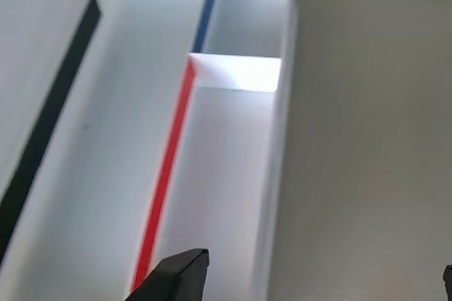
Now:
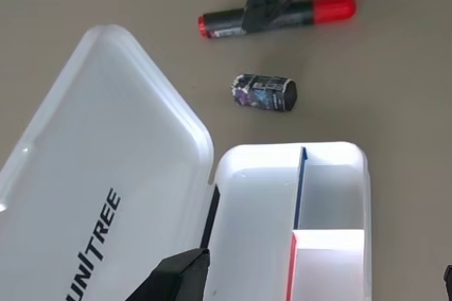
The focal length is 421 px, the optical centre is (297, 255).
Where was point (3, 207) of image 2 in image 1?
out of view
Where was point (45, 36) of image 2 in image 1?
out of view
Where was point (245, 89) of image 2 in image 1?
out of view
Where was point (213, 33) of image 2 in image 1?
out of view
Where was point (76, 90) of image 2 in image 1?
out of view
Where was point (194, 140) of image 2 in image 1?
out of view
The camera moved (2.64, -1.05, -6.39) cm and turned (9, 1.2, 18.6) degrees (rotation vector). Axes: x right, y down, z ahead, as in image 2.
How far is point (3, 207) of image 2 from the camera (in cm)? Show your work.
Same point in image 1: out of view, so can't triangulate
Estimated depth ≈ 13.2 cm
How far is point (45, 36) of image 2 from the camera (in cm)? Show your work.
Same point in image 1: out of view, so can't triangulate
Estimated depth ≈ 39.7 cm
